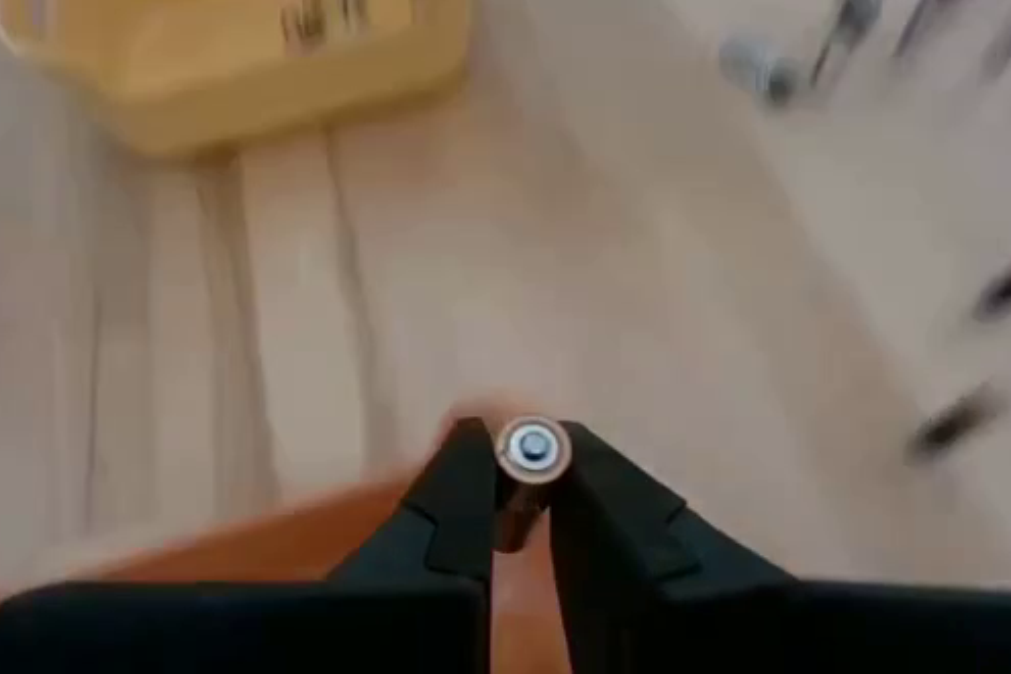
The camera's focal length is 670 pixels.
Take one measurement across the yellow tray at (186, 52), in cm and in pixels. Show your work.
Actual span ~ 18.7 cm
Edge pixels: (21, 57), (464, 57)
Span in pixels = 464 - 21 = 443 px
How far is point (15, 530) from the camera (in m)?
0.25
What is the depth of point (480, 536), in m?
0.07
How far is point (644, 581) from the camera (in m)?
0.06
